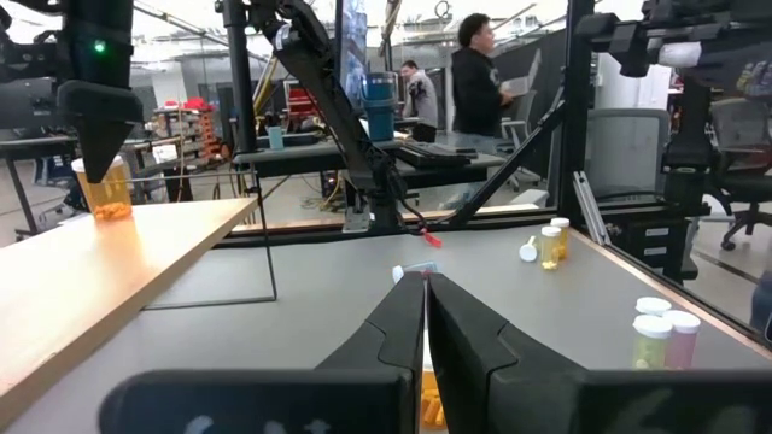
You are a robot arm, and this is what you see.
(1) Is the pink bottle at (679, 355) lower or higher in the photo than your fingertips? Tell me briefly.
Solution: The pink bottle at (679, 355) is lower in the photo.
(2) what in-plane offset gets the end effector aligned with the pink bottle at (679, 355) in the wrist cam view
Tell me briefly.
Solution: Shift 23.3 centimetres right and 16.1 centimetres down.
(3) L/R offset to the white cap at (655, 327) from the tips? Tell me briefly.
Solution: Best guess: 21.4 centimetres right.
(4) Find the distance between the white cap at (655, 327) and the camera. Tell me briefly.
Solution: Approximately 32.7 centimetres.
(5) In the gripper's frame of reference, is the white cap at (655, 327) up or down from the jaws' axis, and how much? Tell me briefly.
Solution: Go 14.1 centimetres down.
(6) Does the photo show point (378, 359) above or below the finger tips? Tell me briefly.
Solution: Point (378, 359) appears below the finger tips in the photo.
